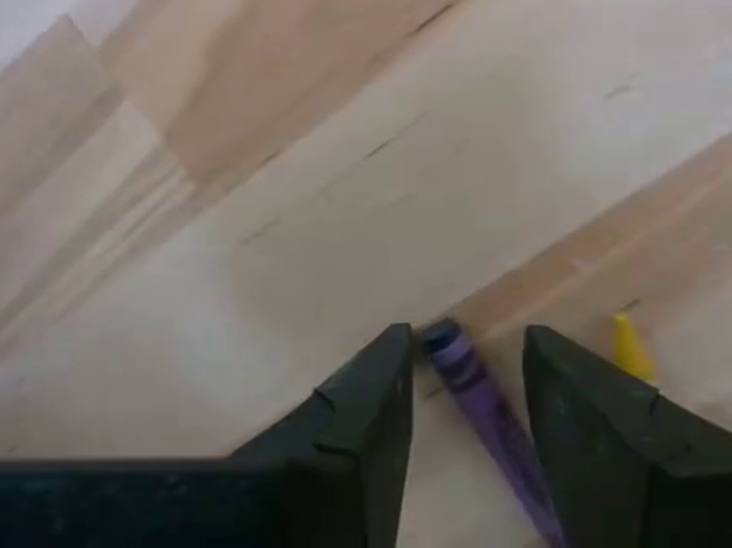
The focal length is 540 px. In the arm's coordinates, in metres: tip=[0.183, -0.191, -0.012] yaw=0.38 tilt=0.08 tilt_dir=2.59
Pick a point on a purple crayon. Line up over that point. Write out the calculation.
Purple crayon: at (477, 399)
Going straight down, the gripper lands at: (471, 348)
Gap right in the picture: about 0.002 m
Gap up in the picture: about -0.009 m
Picture right, in the arm's axes = (cos(yaw), sin(yaw)) = (cos(0.38), sin(0.38)) = (0.929, 0.371)
Picture up, in the arm's axes = (-sin(yaw), cos(yaw)) = (-0.371, 0.929)
Move = gap right * picture right + gap up * picture up = 0.002 * (0.929, 0.371) + (-0.009) * (-0.371, 0.929) = (0.005, -0.008) m
Goal = tip + move = (0.183, -0.191) + (0.005, -0.008) = (0.188, -0.199) m
Distance to move = sqrt(0.005^2 + (-0.008)^2) = 0.009 m
Lined up already (within 0.02 m)? 0.009 < 0.02, so yes
